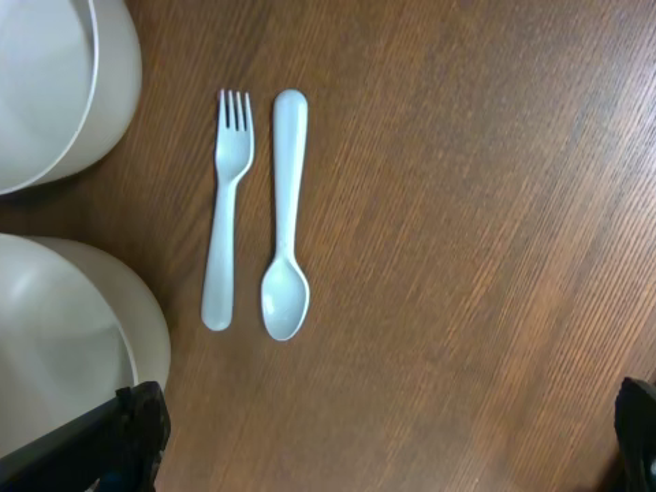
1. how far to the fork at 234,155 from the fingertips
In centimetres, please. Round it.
Approximately 23 centimetres.
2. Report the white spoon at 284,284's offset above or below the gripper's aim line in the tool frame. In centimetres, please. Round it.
Shift 8 centimetres down.
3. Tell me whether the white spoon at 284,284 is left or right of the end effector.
Left, no doubt.
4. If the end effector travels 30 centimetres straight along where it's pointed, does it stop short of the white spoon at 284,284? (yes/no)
no
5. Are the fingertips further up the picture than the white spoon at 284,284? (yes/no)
No.
